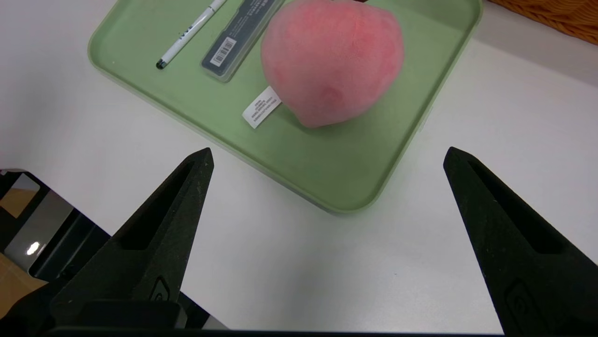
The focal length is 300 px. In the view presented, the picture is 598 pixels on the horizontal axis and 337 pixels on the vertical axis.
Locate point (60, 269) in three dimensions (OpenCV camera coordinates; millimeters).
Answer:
(-352, 145, 438)

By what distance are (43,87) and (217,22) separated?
231 millimetres

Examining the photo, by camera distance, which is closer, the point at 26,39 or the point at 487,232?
the point at 487,232

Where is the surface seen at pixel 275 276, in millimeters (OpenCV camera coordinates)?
(-24, 100, 285)

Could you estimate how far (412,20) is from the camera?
12.45 inches

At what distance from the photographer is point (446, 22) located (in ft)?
1.019

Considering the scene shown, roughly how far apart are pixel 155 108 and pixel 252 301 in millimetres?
232

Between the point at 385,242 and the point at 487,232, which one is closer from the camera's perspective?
the point at 487,232

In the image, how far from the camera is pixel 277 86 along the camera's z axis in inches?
10.70

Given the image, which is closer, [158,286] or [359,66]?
[158,286]

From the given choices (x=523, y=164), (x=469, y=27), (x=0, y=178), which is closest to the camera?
(x=523, y=164)

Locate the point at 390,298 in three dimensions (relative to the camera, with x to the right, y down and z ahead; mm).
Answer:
(79, 113, 267)

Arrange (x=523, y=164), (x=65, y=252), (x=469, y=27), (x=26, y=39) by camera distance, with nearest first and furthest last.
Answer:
1. (x=523, y=164)
2. (x=469, y=27)
3. (x=26, y=39)
4. (x=65, y=252)

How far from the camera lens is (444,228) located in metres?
0.272

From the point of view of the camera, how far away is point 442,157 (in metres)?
0.286

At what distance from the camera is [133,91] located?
0.342 meters

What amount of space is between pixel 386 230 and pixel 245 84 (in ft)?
0.682

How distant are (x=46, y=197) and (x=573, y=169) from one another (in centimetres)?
64.9

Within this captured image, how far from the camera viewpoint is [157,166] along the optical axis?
12.83 inches

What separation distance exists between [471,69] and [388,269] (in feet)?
0.693

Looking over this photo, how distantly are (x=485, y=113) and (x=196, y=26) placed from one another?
0.322 m

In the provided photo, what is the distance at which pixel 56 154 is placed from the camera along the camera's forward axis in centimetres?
34.7

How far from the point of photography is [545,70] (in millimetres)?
289
